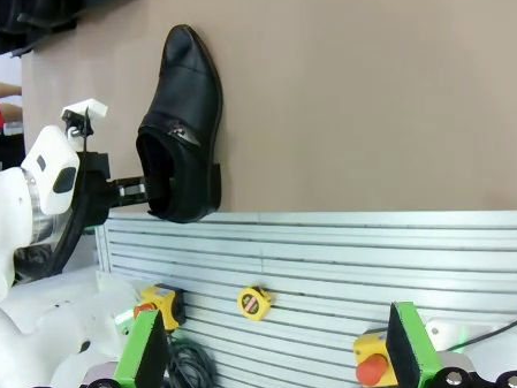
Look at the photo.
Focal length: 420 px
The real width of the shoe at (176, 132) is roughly 0.100 m.
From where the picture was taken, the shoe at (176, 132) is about 0.516 m away.
